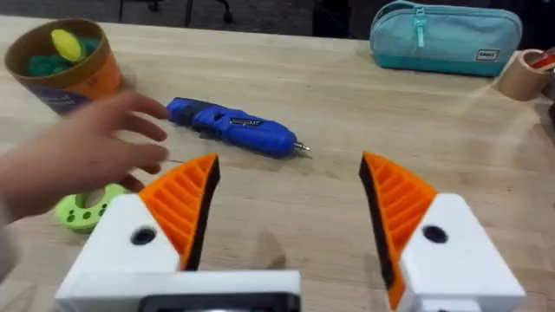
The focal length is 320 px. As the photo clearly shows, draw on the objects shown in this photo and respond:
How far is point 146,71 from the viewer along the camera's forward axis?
0.537m

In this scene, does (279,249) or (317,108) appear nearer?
(279,249)

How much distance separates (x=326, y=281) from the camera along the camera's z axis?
0.429 m

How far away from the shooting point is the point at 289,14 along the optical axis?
1899mm

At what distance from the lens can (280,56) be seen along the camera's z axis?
588mm

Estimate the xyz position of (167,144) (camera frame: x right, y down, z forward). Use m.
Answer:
(-0.173, -0.011, 0.485)

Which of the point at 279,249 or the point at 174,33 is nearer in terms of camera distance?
the point at 279,249

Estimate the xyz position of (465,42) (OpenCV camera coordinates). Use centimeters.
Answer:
(29.2, -17.3, 50.3)

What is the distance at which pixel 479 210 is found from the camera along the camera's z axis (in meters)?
0.440

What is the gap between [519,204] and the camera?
45.2 centimetres

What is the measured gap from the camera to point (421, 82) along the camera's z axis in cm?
56.7

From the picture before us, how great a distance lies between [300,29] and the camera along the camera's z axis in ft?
6.098

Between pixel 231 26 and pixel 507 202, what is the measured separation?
171.5 centimetres

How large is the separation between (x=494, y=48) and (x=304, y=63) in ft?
1.004

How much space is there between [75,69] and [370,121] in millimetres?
452

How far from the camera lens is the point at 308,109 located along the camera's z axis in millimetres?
545

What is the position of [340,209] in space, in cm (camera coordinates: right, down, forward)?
(8.9, 8.7, 47.6)

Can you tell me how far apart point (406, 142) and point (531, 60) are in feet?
0.748

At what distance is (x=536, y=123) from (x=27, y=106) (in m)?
0.819

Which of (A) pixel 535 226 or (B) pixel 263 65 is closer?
(A) pixel 535 226

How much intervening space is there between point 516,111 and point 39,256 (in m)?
0.745
